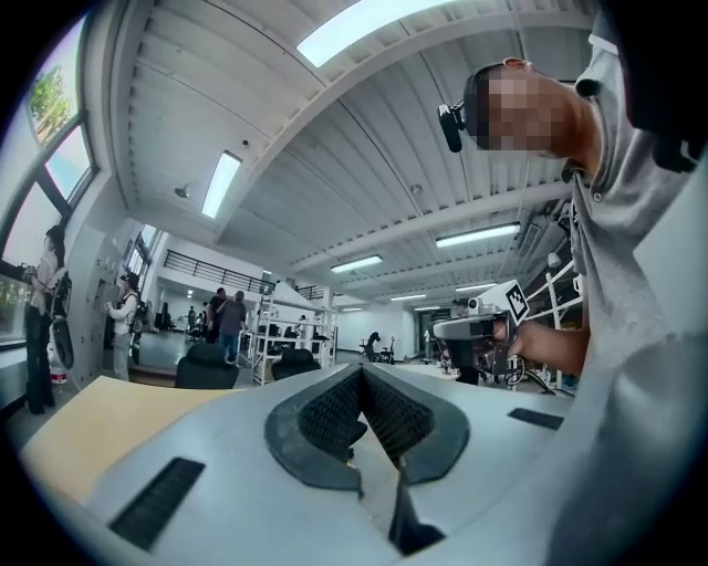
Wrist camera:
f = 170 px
Measured from the camera, the spot at x=356, y=283 is 4.57 metres away.
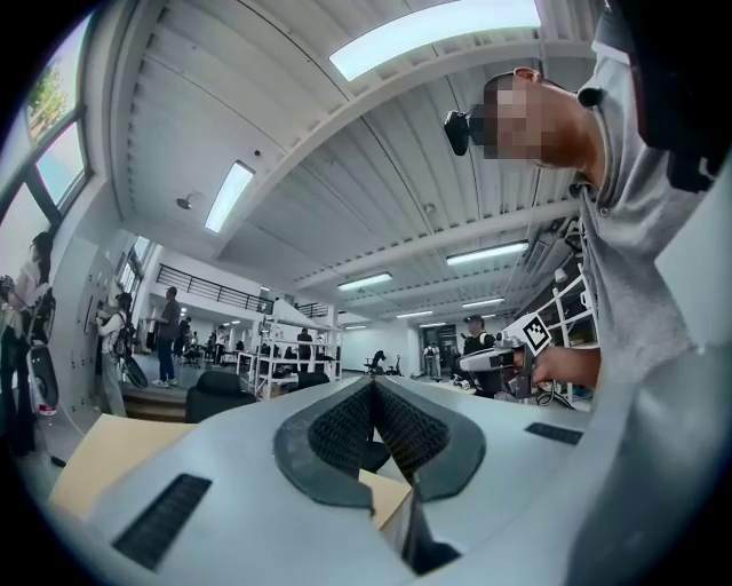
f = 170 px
Measured from the camera, the spot at x=400, y=341 is 4.78 metres away.
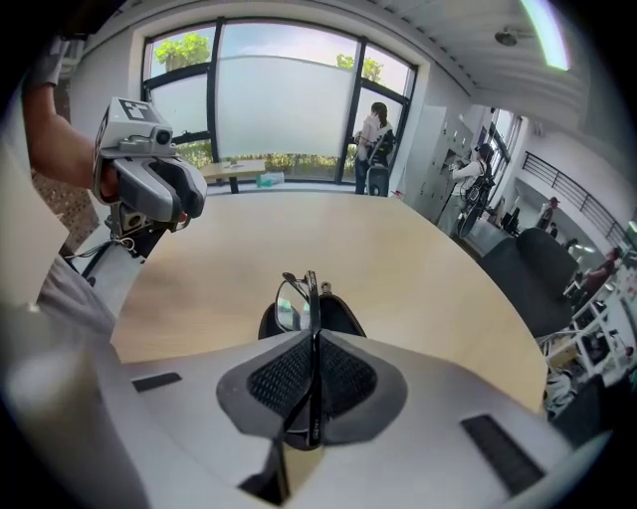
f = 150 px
Measured from the camera, the spot at x=251, y=153 is 1.63 metres away.
